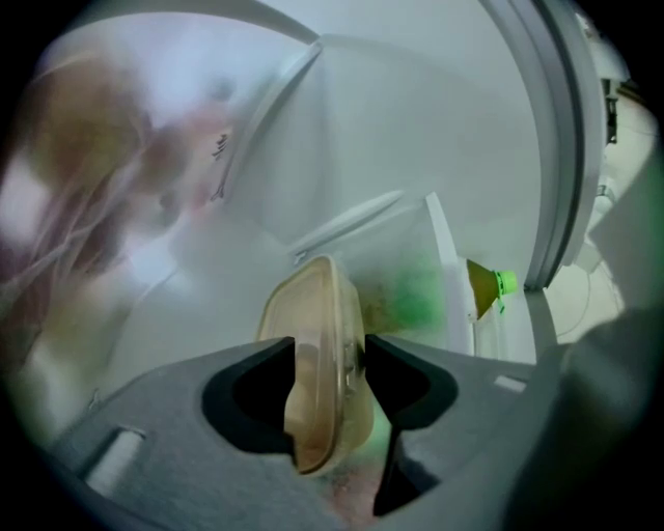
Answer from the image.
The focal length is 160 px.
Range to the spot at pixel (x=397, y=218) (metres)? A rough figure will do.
0.20 metres.
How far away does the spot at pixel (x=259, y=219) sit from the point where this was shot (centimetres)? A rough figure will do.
26 centimetres.
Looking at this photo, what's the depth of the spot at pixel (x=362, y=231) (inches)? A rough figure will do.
9 inches.
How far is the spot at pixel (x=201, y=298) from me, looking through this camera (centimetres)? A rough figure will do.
19 centimetres.
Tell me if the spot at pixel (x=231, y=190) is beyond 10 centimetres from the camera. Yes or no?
Yes.
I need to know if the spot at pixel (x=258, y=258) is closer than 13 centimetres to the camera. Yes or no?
No.
